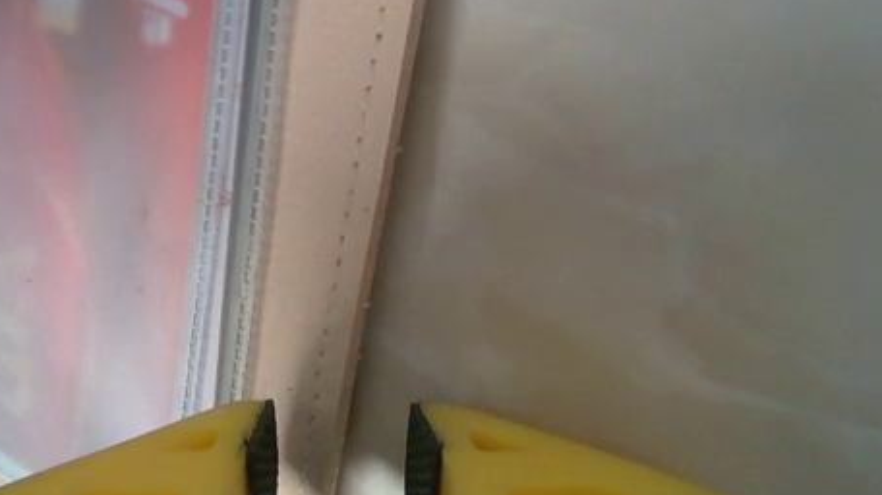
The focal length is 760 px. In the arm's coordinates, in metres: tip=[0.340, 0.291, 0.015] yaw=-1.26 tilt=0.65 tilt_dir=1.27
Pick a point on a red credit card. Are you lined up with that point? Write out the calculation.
Red credit card: at (82, 182)
Going straight down, the gripper lands at: (361, 428)
Gap right in the picture ≈ -0.041 m
Gap up in the picture ≈ 0.030 m
Picture right, in the arm's axes = (cos(yaw), sin(yaw)) = (cos(-1.26), sin(-1.26)) = (0.306, -0.952)
Picture up, in the arm's axes = (-sin(yaw), cos(yaw)) = (0.952, 0.306)
Move = gap right × picture right + gap up × picture up = -0.041 × (0.306, -0.952) + 0.030 × (0.952, 0.306) = (0.016, 0.048) m
Target = tip + move = (0.340, 0.291) + (0.016, 0.048) = (0.356, 0.339) m
Distance to move = √(0.016² + 0.048²) = 0.051 m
Lined up (within 0.02 m)? 0.051 ≥ 0.02, so no
